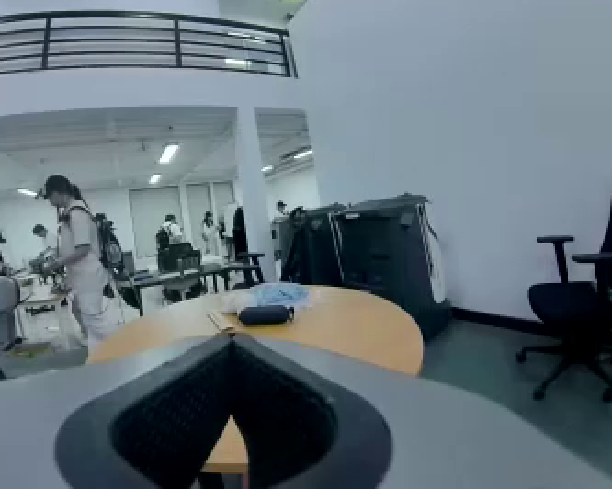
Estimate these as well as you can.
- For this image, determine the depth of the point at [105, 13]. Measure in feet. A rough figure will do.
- 6 feet.
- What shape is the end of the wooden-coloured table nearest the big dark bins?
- Rounded, like a curve
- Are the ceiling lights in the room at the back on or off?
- The ceiling lights in the back room are on.
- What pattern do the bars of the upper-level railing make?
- The railing has parallel horizontal bars crossed by upright posts.
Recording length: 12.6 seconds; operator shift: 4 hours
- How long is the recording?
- The recording is 12.6 seconds long.
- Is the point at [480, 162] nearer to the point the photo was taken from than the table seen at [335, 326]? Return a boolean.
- False
